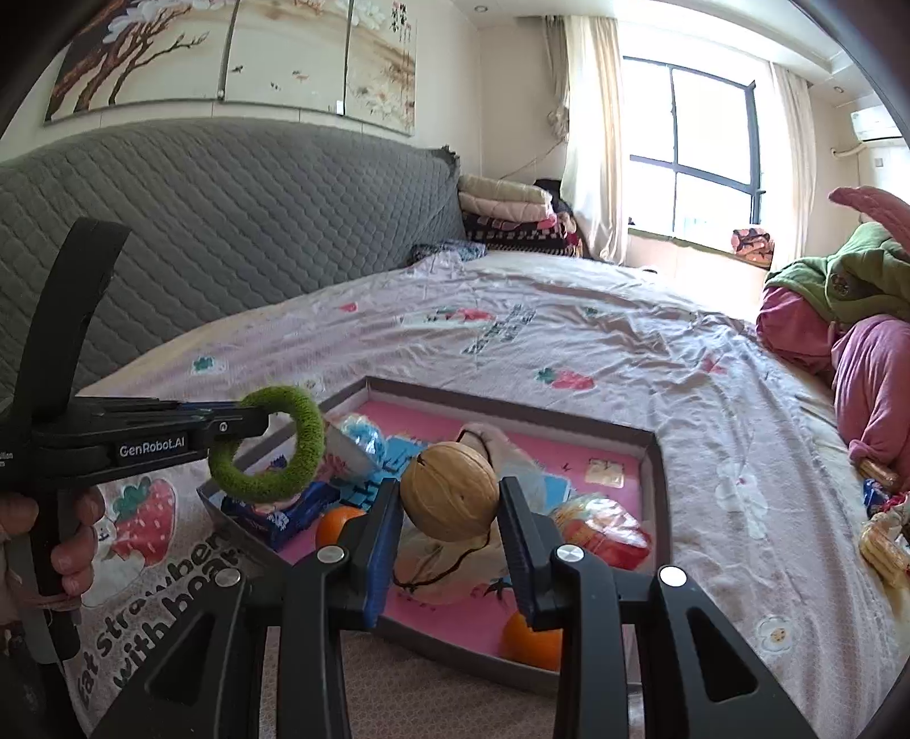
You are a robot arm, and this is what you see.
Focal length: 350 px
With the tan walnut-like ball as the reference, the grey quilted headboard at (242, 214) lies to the left in the picture.
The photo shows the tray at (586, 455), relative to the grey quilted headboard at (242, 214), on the right.
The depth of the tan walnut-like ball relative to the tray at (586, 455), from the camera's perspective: closer.
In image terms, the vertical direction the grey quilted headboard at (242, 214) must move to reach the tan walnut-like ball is down.
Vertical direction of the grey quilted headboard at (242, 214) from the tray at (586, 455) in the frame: up
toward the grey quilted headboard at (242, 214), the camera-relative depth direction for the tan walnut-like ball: farther
